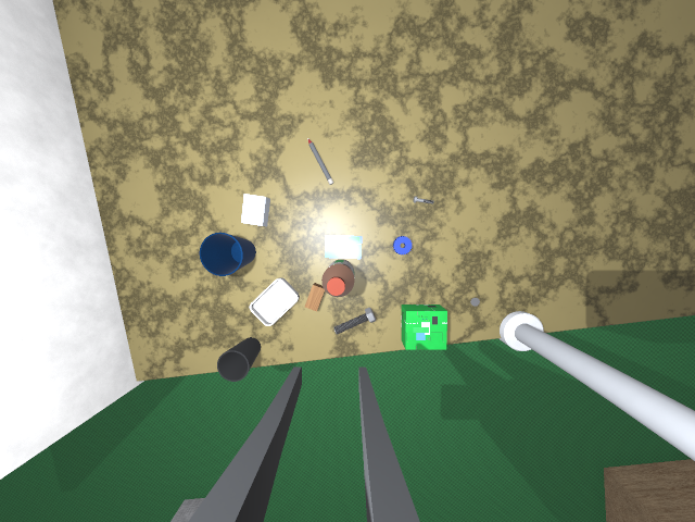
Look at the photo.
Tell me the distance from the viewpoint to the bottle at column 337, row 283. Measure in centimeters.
41.4 centimeters
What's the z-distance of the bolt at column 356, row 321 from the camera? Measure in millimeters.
580 millimeters
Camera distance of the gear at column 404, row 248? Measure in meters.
0.570 meters
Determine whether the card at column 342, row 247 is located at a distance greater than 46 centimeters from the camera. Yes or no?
Yes
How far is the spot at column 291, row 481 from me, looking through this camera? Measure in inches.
61.2 inches
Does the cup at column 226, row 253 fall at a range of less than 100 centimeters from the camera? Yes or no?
Yes
